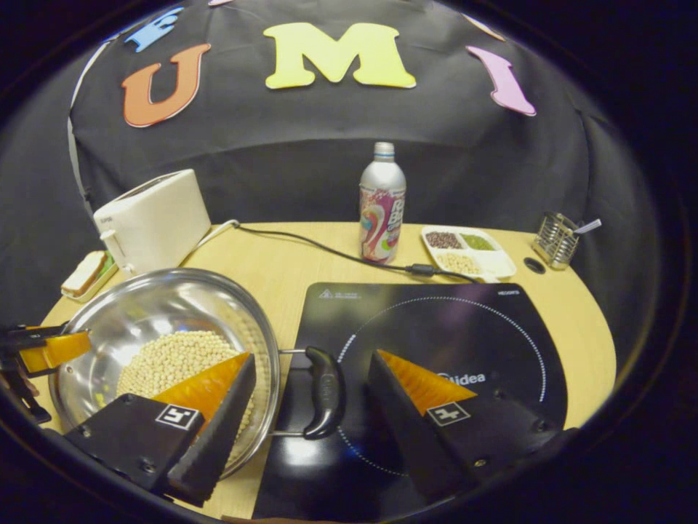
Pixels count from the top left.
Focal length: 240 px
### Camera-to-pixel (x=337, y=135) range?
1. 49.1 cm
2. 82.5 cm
1

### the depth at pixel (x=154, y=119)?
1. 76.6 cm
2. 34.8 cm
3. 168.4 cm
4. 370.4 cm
2

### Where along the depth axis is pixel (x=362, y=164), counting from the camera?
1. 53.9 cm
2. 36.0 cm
1

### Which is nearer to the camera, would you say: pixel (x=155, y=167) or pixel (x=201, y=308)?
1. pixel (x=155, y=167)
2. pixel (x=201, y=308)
2

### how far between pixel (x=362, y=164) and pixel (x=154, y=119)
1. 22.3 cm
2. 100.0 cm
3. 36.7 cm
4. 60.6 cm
4

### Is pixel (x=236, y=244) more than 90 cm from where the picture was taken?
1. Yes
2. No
2

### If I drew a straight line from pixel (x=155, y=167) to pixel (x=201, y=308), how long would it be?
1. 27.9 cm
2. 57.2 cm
2

